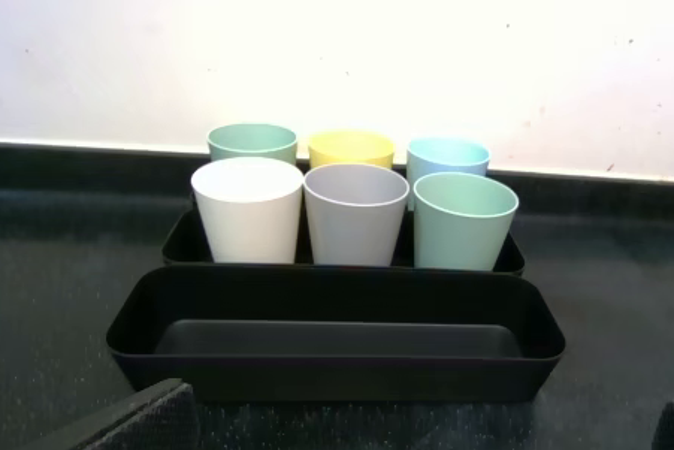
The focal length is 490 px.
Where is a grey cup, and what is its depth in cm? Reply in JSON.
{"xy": [348, 186], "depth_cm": 37.3}
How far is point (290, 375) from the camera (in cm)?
27.0
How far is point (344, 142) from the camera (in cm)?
44.3
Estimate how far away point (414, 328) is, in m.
0.354
